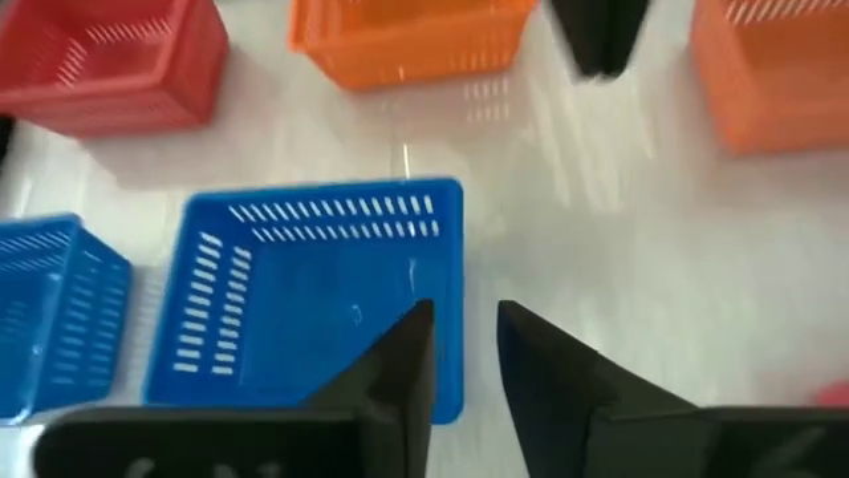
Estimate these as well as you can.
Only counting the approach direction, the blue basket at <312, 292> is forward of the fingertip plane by 5.4 in.
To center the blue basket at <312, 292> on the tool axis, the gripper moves 3.2 in left and 2.4 in down.
